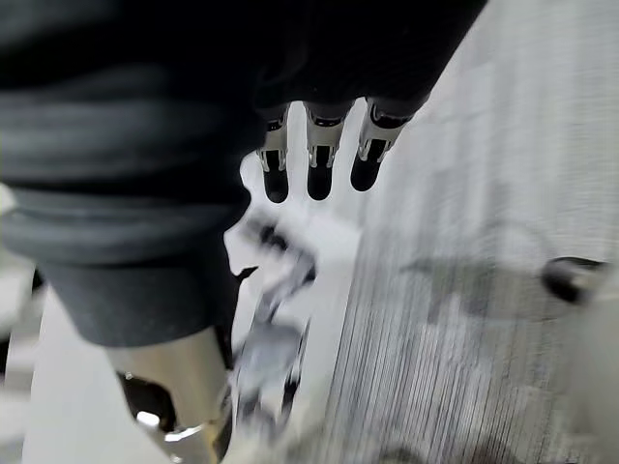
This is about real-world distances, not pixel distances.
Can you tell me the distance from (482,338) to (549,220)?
22.0 centimetres

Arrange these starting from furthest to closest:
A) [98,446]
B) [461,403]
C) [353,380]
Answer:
[353,380] > [461,403] > [98,446]

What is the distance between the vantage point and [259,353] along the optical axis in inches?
16.58

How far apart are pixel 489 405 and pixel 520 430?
5.2cm

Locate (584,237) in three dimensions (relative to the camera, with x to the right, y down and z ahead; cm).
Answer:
(42.8, -1.2, 43.0)

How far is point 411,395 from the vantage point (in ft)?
1.829

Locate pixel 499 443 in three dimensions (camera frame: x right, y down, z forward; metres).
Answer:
(0.329, 0.326, 0.474)

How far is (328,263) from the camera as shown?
0.547m

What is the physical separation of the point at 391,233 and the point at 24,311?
56.0 centimetres

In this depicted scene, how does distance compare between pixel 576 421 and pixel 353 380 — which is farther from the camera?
pixel 353 380

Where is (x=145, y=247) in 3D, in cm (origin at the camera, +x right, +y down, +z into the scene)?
(-2.8, 0.0, 5.3)

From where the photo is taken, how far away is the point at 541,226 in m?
0.463

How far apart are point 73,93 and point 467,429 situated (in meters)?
0.657

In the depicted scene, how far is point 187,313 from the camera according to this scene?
0.063 m

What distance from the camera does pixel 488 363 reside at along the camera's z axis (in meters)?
0.491

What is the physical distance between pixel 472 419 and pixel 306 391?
0.291 metres

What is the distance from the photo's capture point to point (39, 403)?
220mm

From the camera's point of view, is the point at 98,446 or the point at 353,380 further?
the point at 353,380

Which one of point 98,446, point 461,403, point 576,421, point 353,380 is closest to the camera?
point 98,446

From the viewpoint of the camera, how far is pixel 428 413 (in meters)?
0.538

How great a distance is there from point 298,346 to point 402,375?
0.229 meters

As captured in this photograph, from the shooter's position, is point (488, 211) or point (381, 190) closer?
point (488, 211)

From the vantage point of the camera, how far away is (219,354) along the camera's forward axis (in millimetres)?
74
